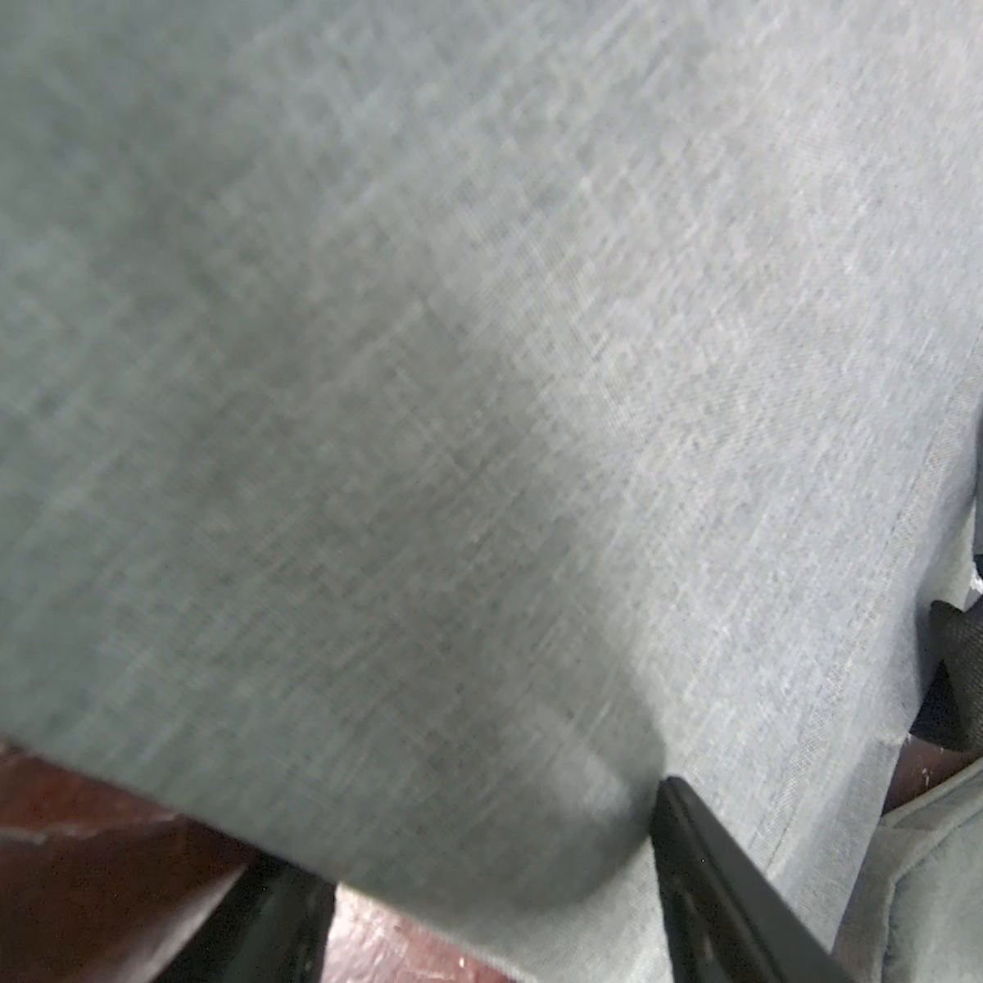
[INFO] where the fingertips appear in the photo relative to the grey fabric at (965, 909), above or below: above
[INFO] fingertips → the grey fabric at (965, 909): 267 millimeters
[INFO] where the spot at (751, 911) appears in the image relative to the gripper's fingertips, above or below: below
